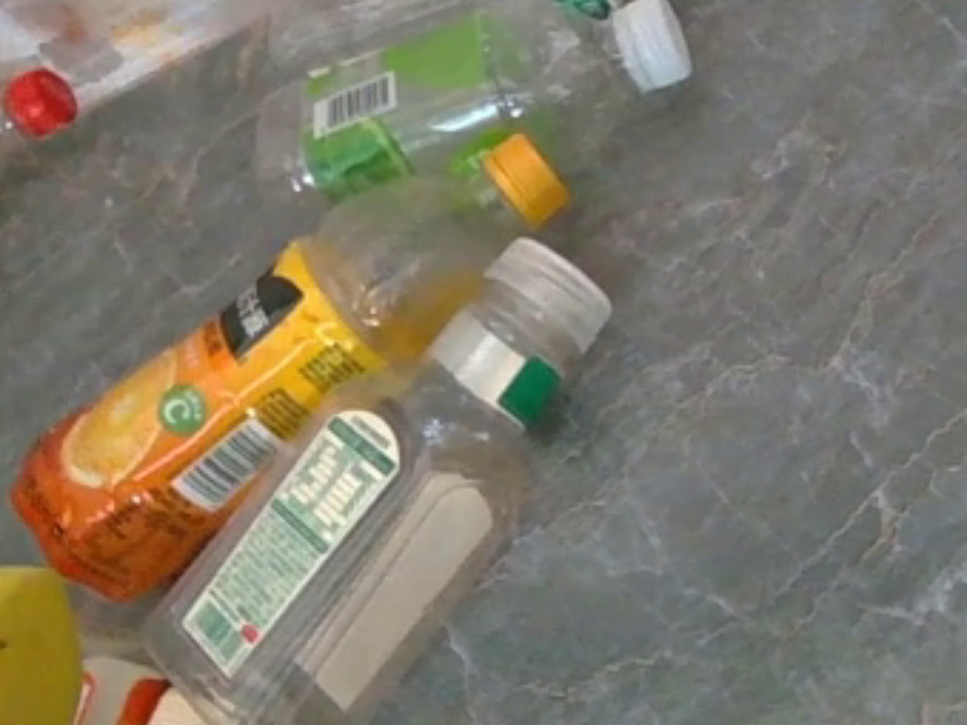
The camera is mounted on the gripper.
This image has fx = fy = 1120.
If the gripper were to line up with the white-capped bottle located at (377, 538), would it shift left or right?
left

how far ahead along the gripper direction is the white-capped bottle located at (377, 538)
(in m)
0.167 meters

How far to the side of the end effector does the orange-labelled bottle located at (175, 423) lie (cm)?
left 14.4 centimeters

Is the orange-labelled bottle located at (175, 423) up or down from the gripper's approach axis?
down

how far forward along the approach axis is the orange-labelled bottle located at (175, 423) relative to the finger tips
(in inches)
8.6 inches

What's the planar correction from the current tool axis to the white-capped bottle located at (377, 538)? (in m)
left 0.069 meters; down 0.146 meters

